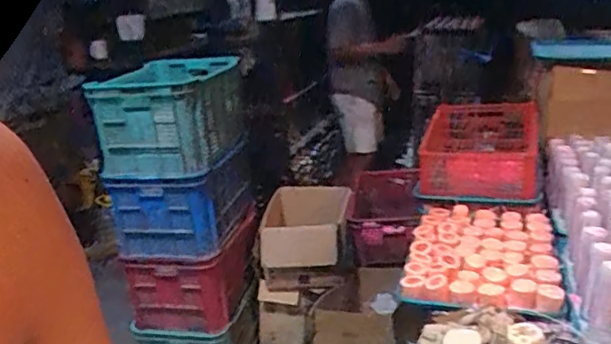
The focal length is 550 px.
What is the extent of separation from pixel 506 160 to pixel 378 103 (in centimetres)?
124.0

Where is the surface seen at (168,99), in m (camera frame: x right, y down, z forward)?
(-0.386, -0.204, 1.553)

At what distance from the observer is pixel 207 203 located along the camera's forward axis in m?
1.603

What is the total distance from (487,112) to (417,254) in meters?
0.679

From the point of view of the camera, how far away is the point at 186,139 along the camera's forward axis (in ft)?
5.215

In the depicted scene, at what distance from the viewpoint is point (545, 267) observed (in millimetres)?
1182

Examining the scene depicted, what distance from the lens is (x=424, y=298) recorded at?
1.137m

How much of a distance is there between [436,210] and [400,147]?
4.149 feet

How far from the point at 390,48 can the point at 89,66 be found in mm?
1485

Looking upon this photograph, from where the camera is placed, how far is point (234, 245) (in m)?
2.021

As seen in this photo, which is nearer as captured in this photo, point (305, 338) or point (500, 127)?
point (500, 127)

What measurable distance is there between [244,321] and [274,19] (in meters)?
1.481

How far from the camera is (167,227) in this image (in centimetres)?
166.0

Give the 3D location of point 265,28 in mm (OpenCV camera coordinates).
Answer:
(-203, -720, 2769)

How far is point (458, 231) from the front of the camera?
1.326 meters

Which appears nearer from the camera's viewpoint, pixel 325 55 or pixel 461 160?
pixel 461 160

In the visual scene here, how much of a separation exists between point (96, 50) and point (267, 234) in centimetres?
148.2

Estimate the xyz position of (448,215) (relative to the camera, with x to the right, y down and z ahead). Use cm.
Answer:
(37.2, 11.2, 143.2)

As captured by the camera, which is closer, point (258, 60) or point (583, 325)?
point (583, 325)

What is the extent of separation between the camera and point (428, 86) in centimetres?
225.7

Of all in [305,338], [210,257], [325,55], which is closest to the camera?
[210,257]

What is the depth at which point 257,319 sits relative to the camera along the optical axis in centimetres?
200.2

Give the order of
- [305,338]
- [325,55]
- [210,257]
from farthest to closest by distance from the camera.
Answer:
[325,55], [305,338], [210,257]
